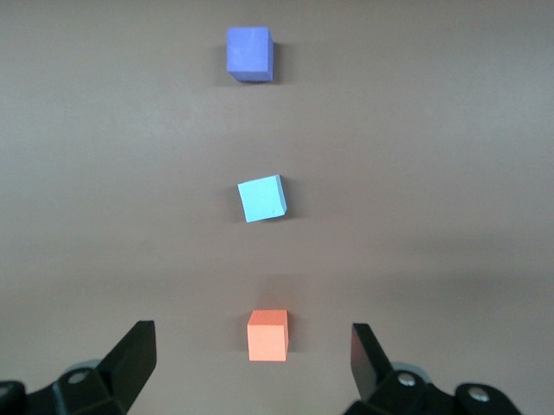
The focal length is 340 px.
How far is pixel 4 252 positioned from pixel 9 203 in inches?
3.81

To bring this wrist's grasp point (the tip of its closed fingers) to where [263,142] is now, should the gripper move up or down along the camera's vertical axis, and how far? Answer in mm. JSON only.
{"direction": "up", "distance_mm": 170}

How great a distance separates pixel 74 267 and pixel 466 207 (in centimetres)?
69.8

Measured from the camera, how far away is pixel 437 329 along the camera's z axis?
0.575 meters

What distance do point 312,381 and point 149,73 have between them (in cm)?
61.3

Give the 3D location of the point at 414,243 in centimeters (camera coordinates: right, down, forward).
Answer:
(22.5, 5.8, 55.6)

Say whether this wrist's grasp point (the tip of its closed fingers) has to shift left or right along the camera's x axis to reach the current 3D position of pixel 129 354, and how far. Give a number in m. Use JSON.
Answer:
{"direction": "left", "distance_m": 0.044}

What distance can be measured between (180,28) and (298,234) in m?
0.388

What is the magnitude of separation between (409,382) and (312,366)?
1.826 feet

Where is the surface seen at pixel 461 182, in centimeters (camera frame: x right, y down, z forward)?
(29.3, -4.2, 53.4)

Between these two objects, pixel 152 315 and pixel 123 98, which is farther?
pixel 152 315

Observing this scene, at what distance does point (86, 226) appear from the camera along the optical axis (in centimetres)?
60.5

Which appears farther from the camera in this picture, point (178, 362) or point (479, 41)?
point (178, 362)

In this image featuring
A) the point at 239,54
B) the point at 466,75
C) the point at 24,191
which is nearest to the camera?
the point at 239,54

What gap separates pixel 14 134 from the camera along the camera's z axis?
0.590 meters

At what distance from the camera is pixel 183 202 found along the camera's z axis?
0.582 m

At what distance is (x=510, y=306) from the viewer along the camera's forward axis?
55.7 cm

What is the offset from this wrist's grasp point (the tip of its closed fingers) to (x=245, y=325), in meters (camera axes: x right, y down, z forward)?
(-0.051, 0.152, 0.443)

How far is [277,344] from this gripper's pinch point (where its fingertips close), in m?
0.412

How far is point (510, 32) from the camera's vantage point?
0.495m

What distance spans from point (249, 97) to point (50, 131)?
0.359 metres

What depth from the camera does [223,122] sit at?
1.819ft

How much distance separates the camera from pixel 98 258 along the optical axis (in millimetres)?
613

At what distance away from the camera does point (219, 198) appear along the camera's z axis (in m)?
0.575

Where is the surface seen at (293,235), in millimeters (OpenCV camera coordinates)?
(25, 46, 573)

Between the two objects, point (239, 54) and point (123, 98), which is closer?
point (239, 54)

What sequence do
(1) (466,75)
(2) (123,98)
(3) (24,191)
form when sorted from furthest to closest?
(3) (24,191) → (2) (123,98) → (1) (466,75)
